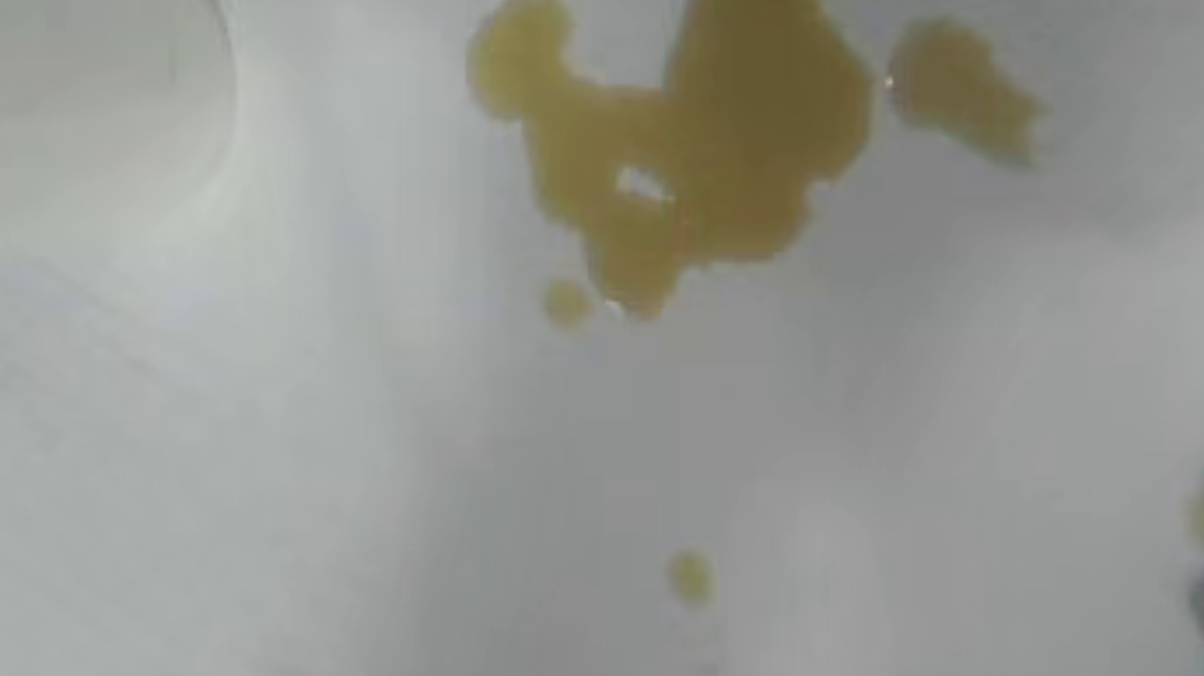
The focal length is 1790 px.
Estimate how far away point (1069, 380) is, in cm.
24.6
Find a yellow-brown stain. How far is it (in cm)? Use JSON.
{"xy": [687, 173], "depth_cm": 27.3}
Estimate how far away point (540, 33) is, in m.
0.284
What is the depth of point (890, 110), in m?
0.254
